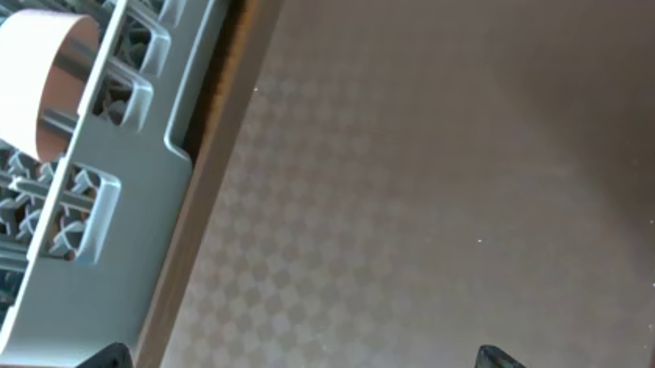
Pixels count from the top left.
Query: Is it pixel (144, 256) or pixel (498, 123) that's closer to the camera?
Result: pixel (498, 123)
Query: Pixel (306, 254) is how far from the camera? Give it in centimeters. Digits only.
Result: 32.2
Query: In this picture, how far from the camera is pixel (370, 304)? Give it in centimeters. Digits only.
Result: 29.5
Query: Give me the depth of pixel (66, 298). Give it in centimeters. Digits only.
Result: 31.3
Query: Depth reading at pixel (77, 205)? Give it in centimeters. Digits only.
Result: 31.6
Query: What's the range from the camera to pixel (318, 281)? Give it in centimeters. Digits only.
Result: 31.3
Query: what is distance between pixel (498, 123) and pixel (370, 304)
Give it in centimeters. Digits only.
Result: 12.7
